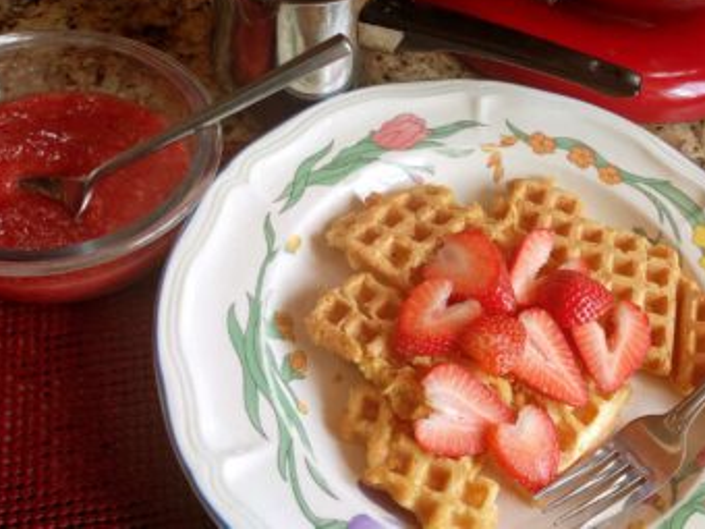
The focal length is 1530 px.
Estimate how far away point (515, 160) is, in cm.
64.6
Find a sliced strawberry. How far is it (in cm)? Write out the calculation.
Location: (548, 359)
Endpoints: (525, 310), (573, 405)
Apparent size = sqrt((573 - 525)**2 + (405 - 310)**2) = 106 px
Real size ~ 4.0 cm
Depth = focal length * real size / apparent size = 1530 * 4.0 / 106 = 57.7 cm
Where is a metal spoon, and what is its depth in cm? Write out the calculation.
Location: (185, 127)
Endpoints: (40, 193), (347, 44)
Apparent size = sqrt((347 - 40)**2 + (193 - 44)**2) = 341 px
Real size ~ 13.3 cm
Depth = focal length * real size / apparent size = 1530 * 13.3 / 341 = 59.7 cm
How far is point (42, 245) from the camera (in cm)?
57.1
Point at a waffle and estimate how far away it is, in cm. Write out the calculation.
Location: (598, 256)
Endpoints: (506, 187), (677, 316)
Apparent size = sqrt((677 - 506)**2 + (316 - 187)**2) = 214 px
Real size ~ 8.5 cm
Depth = focal length * real size / apparent size = 1530 * 8.5 / 214 = 60.8 cm
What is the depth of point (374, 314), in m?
0.578
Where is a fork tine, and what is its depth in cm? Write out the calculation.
Location: (594, 484)
Endpoints: (544, 509), (631, 465)
Apparent size = sqrt((631 - 544)**2 + (509 - 465)**2) = 97 px
Real size ~ 3.5 cm
Depth = focal length * real size / apparent size = 1530 * 3.5 / 97 = 55.2 cm
